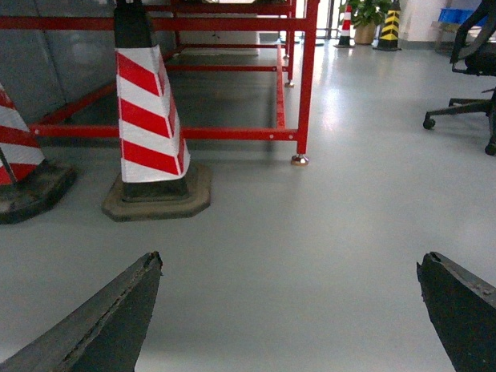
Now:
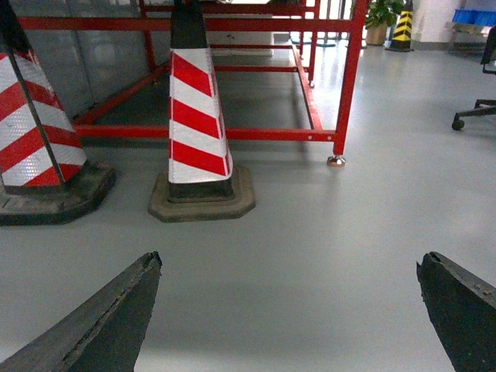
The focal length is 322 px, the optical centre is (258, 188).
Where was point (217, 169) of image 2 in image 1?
[169, 168]
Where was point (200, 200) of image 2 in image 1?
[154, 200]
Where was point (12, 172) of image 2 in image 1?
out of view
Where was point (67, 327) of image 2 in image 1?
on the gripper
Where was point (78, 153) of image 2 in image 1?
[33, 153]
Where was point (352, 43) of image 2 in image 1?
[308, 42]
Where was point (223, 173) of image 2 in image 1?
[176, 172]
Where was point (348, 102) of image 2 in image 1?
[308, 101]
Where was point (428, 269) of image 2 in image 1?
on the gripper
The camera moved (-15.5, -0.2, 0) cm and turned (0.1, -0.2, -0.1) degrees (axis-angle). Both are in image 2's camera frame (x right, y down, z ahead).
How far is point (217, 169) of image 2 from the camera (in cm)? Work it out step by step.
Match in image 1: (169, 168)
Lens distortion: small
Without the rotation = (169, 168) rotated by (-0.1, 0.2, 0.1) degrees = (170, 168)
Shift in x = 170 - 217 = -47 px
Pixels from centre = 170 - 258 = -88 px
Depth = (focal length * move right - pixels from centre * move ahead) / shift = (322 * (-15.5) - (-88) * 0) / (-47) = (-4991 - 0) / (-47) = -4991 / (-47) = 106.2 cm
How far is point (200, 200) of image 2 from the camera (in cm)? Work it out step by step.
Match in image 1: (154, 200)
Lens distortion: small
Without the rotation = (154, 200) rotated by (-0.1, 0.2, 0.1) degrees = (155, 200)
Shift in x = 155 - 200 = -45 px
Pixels from centre = 155 - 258 = -103 px
Depth = (focal length * move right - pixels from centre * move ahead) / shift = (322 * (-15.5) - (-103) * 0) / (-45) = (-4991 - 0) / (-45) = -4991 / (-45) = 110.9 cm
